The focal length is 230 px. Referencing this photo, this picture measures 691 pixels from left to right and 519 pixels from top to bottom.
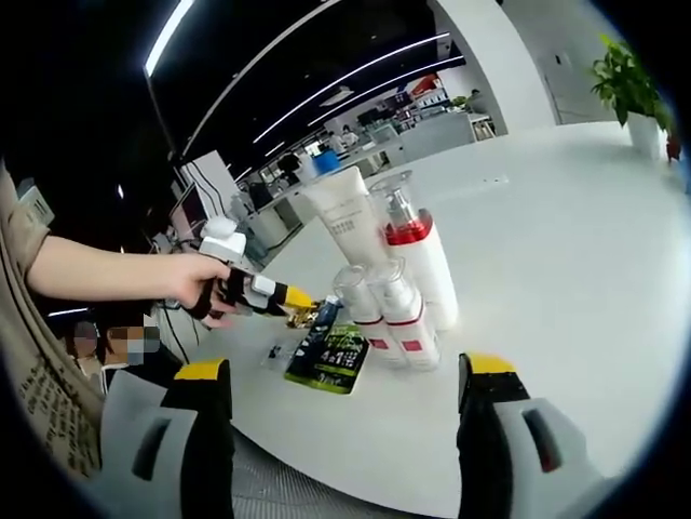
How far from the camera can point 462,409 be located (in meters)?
0.070

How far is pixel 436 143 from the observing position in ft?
3.425

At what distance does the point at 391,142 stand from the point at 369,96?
2.334 m

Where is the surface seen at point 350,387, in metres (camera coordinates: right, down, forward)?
(0.007, 0.137, 0.214)

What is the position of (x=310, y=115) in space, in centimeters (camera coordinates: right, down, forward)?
(-72.1, -305.9, 413.5)

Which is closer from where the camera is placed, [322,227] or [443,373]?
[443,373]

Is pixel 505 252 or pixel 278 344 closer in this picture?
pixel 505 252

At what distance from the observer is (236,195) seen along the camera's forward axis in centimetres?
322.0

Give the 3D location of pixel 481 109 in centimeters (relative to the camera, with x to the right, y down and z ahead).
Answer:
(203.4, -220.6, 237.7)

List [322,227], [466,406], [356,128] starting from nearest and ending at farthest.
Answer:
1. [466,406]
2. [322,227]
3. [356,128]

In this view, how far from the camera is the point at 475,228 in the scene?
0.333 m

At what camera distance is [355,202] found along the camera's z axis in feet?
0.625

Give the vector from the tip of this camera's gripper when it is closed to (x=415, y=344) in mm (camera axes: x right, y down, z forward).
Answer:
(46, 14, 41)

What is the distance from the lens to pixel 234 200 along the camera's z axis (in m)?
3.213

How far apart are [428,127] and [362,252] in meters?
1.188

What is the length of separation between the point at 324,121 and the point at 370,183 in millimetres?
4213

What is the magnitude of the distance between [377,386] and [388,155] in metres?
2.368

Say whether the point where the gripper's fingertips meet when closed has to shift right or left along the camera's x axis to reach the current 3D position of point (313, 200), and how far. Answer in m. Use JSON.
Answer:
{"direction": "left", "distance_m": 0.040}

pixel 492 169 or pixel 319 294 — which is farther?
pixel 492 169

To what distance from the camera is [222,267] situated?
270 millimetres

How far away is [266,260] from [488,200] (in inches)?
126.81

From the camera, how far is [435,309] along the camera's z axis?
201 millimetres

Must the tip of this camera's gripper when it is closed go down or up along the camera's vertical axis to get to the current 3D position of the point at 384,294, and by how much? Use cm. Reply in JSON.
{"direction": "up", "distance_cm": 3.0}

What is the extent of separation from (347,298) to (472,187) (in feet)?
1.532

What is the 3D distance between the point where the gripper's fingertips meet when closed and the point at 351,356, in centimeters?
13.6

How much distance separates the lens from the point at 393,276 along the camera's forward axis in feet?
0.491

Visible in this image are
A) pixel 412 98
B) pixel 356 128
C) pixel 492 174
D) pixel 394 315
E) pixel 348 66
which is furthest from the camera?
pixel 356 128
